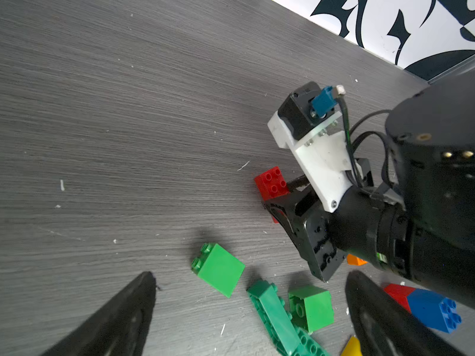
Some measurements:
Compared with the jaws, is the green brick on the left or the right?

To line up with the green brick, the gripper must shift left.

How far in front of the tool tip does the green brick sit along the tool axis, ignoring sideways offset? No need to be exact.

Along the tool axis, the green brick sits beyond the tool tip by 0.07 metres.

